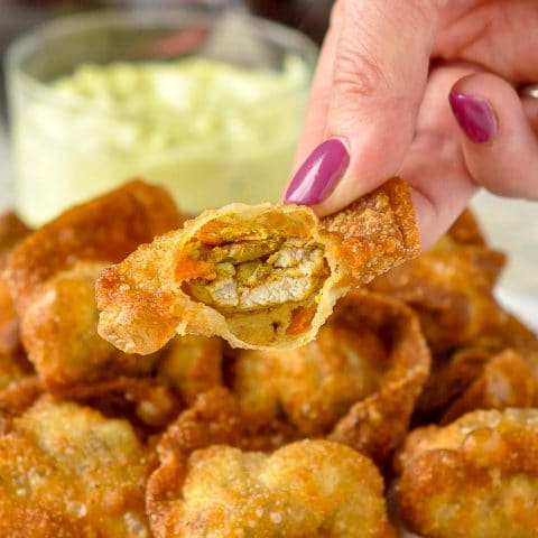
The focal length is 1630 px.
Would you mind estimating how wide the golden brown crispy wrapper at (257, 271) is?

2.7 cm

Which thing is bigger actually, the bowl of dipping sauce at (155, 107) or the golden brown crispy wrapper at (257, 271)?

the bowl of dipping sauce

